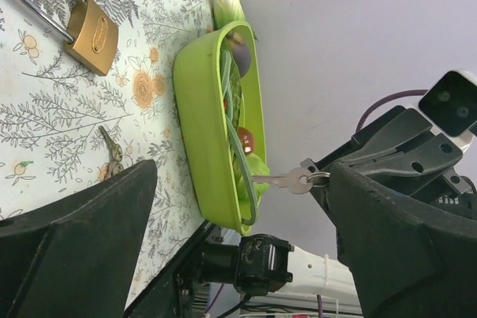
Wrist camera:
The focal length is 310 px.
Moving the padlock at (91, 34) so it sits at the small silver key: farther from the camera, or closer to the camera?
closer
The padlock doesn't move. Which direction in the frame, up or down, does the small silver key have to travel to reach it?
up
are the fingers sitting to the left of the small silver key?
yep
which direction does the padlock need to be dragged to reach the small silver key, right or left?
right
